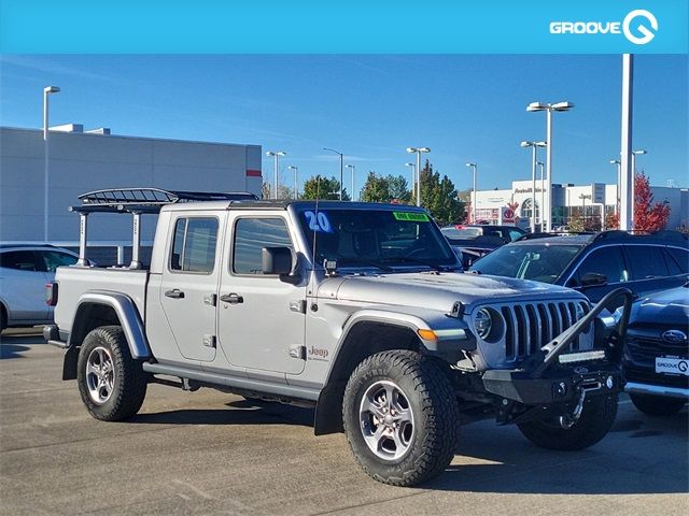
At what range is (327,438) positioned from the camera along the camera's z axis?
724cm

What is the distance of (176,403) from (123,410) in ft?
3.63

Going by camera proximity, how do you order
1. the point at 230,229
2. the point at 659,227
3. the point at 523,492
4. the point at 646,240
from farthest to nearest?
the point at 659,227 → the point at 646,240 → the point at 230,229 → the point at 523,492

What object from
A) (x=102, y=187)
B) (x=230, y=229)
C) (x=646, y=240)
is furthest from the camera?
(x=102, y=187)

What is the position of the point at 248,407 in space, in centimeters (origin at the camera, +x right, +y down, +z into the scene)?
(-97, 151, 857)

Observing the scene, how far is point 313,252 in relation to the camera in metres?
6.64

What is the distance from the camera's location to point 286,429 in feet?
24.9

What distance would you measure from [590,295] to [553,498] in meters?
4.80

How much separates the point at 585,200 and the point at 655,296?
73.1 metres

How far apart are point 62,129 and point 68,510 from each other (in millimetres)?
33902

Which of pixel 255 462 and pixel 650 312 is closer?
pixel 255 462

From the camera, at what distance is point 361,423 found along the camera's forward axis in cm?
592

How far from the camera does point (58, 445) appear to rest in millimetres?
6926

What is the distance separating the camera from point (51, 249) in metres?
14.9

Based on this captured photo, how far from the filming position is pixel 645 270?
35.7ft

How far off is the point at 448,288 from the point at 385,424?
1.03m

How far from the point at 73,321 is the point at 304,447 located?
2883 mm

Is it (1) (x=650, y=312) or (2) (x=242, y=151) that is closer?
(1) (x=650, y=312)

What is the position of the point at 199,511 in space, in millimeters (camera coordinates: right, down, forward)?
(-893, 1563, 5262)

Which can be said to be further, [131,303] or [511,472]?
[131,303]

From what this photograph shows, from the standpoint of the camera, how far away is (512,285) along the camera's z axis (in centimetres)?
643

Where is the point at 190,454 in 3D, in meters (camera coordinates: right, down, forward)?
(-1.21, 1.54, 6.68)

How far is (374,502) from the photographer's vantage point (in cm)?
543
